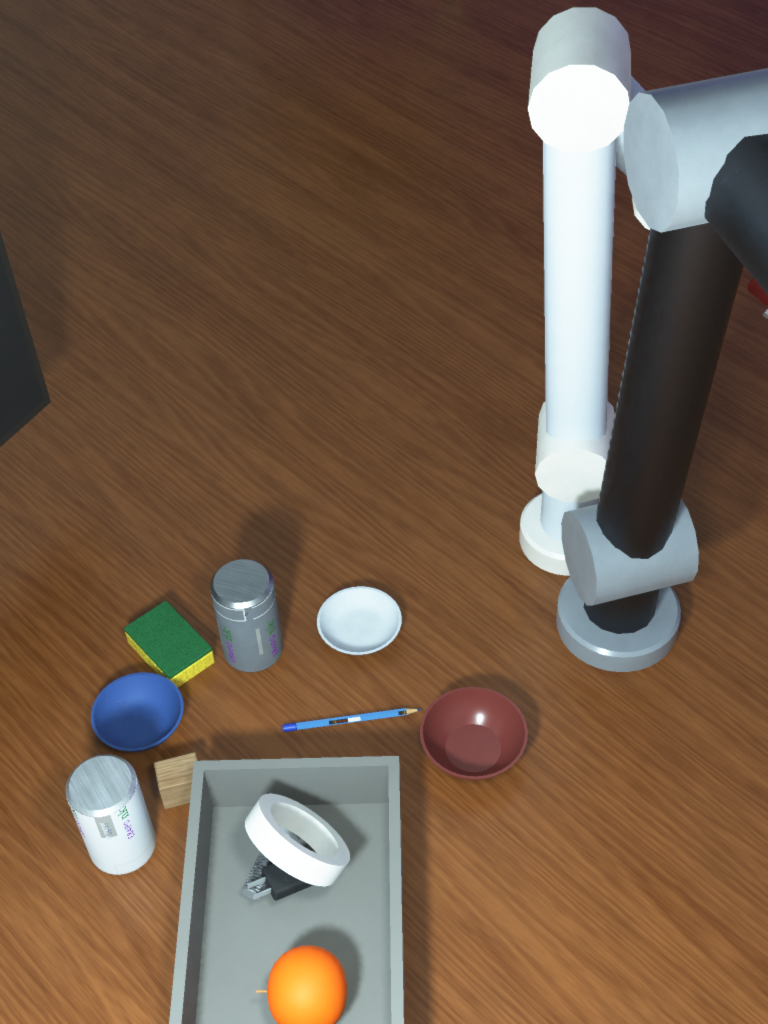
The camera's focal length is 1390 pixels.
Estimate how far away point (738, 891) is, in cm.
132.5
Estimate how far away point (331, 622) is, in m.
1.544
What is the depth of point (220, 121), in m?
2.219
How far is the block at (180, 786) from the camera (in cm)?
141.9
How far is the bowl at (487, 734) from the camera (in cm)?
141.6
